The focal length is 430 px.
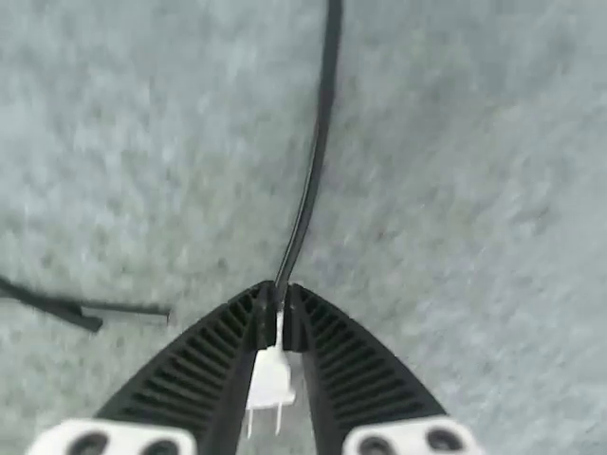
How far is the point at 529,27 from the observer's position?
17.2cm

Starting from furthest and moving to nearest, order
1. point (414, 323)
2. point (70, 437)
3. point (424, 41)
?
1. point (414, 323)
2. point (424, 41)
3. point (70, 437)

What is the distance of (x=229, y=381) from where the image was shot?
89 millimetres

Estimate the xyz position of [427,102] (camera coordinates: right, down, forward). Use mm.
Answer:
(46, -51, 174)

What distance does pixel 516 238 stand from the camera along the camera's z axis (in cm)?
18.8

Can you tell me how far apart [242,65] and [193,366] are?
11.8 centimetres

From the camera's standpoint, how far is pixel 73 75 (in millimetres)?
159

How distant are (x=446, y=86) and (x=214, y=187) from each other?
0.334 ft

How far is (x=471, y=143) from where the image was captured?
178 millimetres

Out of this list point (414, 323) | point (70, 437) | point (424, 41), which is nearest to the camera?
point (70, 437)

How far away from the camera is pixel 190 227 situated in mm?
174

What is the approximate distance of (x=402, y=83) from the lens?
0.171m

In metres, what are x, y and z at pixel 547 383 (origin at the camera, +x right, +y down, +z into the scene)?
(0.111, 0.074, 0.203)

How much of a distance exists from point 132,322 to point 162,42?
0.370ft

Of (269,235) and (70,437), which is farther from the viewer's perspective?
(269,235)

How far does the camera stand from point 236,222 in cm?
17.5

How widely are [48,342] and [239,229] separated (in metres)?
0.093

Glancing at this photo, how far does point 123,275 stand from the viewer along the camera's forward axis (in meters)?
0.175

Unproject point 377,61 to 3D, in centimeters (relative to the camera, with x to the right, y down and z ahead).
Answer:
(2.6, -6.6, 16.9)

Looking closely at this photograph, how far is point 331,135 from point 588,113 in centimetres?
10.9

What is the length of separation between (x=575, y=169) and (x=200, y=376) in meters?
0.175

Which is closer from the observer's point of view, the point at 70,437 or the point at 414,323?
the point at 70,437
